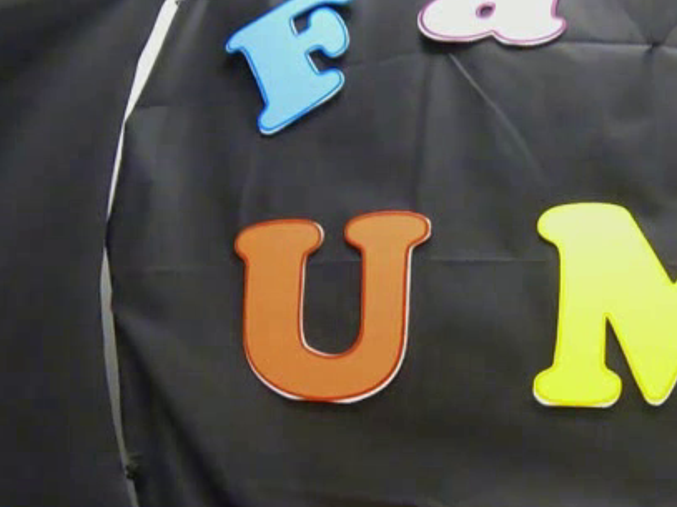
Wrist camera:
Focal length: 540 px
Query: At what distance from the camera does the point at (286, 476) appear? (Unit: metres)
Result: About 0.704 m
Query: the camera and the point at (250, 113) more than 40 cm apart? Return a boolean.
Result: True
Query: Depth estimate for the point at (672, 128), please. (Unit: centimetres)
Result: About 58.0 cm
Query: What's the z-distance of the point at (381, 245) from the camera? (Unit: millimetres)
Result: About 719 mm
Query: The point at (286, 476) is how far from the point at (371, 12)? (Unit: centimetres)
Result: About 82.4 cm
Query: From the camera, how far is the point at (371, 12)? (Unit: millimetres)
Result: About 811 mm
